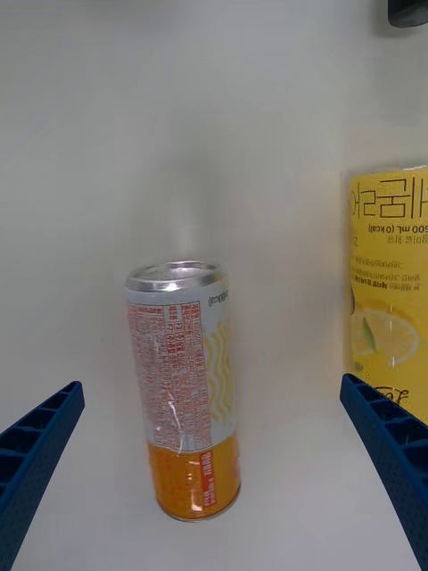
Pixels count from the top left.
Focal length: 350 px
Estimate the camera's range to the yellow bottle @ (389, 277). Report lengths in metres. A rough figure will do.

Looks like 0.19 metres.

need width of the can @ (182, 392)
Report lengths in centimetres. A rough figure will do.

5 centimetres, roughly.

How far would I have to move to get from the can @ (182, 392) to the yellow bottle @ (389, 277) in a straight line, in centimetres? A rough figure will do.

The distance is about 13 centimetres.

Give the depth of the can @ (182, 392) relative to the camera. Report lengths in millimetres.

It's roughly 165 millimetres from the lens.

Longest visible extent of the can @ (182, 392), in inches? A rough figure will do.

I make the can @ (182, 392) about 6 inches.

